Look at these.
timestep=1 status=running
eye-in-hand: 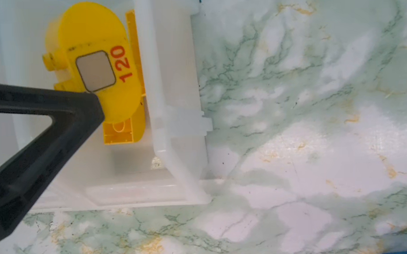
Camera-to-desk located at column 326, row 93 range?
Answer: 21.1 cm, roughly.
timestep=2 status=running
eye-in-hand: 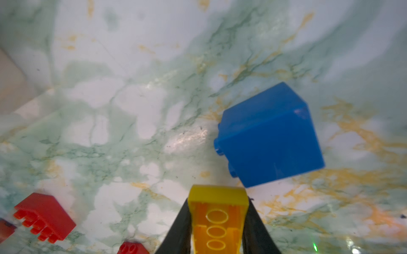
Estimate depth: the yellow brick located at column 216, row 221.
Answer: Roughly 7.7 cm.
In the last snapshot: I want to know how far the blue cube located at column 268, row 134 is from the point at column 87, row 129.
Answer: Looks like 14.0 cm.
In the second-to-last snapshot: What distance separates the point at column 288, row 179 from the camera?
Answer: 22.1 cm or so.
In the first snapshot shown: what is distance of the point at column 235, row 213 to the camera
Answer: It's roughly 23.9 cm from the lens.
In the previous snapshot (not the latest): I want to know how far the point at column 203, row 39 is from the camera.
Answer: I'd estimate 25.4 cm.
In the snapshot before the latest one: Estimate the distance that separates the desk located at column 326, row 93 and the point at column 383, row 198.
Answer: It's about 7.9 cm.
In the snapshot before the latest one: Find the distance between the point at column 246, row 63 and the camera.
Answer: 23.7 cm from the camera.
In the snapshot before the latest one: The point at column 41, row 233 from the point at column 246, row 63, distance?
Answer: 29.4 cm or so.
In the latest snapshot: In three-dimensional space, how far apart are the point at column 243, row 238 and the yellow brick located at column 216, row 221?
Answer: Roughly 1.9 cm in a straight line.
